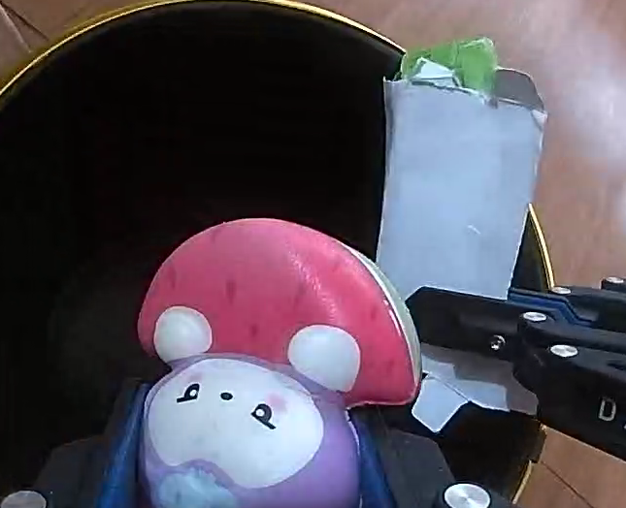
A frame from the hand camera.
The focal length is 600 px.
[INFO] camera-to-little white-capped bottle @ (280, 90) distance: Little white-capped bottle not visible.
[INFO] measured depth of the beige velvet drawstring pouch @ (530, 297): No beige velvet drawstring pouch in view.
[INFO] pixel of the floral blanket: Not in this picture.
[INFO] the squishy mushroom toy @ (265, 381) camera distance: 10 cm.
